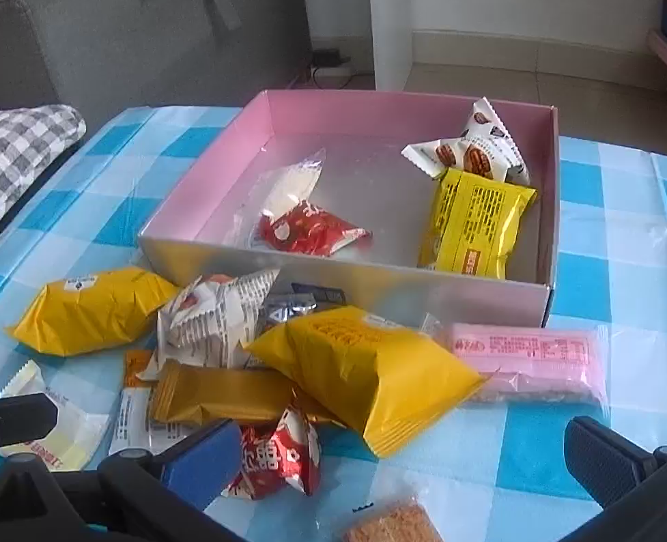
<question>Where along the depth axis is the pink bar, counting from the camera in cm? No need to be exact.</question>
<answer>About 23 centimeters from the camera.</answer>
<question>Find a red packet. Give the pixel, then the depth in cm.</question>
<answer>278,454, 21 centimeters</answer>
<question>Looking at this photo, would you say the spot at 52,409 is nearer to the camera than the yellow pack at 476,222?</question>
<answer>Yes.</answer>
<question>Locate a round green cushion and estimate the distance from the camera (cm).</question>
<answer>I can't spot any round green cushion.</answer>
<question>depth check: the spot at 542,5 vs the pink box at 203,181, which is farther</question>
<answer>The spot at 542,5 is further.</answer>
